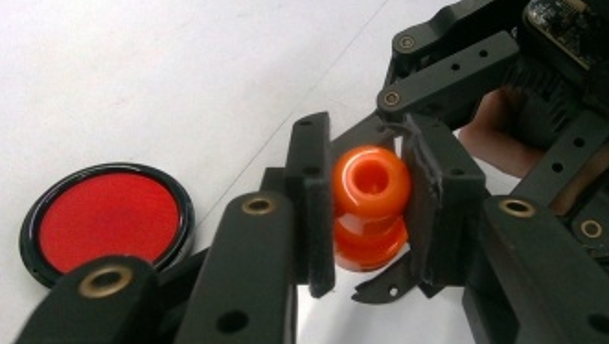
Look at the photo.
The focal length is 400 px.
Please identify which of the small orange bottle at x=368, y=206 and the spot at x=530, y=144 is nearest the camera.
the small orange bottle at x=368, y=206

Please identify which of the spot at x=344, y=72 and the spot at x=383, y=13 is nearest the camera.
the spot at x=344, y=72

Please identify which of the spot at x=160, y=92 and the spot at x=486, y=120 is nearest the camera.
the spot at x=486, y=120

Please identify which of the spot at x=315, y=335 and the spot at x=4, y=81 is nearest the camera.
the spot at x=315, y=335

